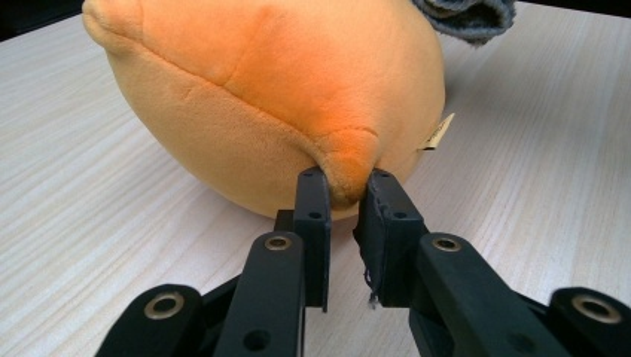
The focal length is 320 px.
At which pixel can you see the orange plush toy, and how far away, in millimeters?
[276, 95], 89 millimeters

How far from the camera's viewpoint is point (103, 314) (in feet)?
0.434

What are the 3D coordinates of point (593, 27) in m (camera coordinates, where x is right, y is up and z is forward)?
(0.240, 0.131, 0.278)

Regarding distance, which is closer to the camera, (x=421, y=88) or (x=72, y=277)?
(x=421, y=88)

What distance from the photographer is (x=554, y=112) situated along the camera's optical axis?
20.5cm

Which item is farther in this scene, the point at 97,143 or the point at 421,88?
the point at 97,143

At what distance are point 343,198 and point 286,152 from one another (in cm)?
2.1

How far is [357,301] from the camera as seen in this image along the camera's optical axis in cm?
13.1

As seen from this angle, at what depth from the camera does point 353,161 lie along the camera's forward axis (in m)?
0.089

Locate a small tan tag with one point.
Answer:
(441, 133)

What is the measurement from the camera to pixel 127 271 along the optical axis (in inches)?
5.71

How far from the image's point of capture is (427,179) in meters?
0.173

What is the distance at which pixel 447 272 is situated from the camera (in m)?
0.061

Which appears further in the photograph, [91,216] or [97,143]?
[97,143]

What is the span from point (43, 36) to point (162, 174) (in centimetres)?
27.8

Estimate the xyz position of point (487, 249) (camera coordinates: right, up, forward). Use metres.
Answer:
(0.077, -0.031, 0.143)

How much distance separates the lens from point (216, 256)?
0.486 ft

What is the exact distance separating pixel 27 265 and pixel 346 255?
0.486 ft
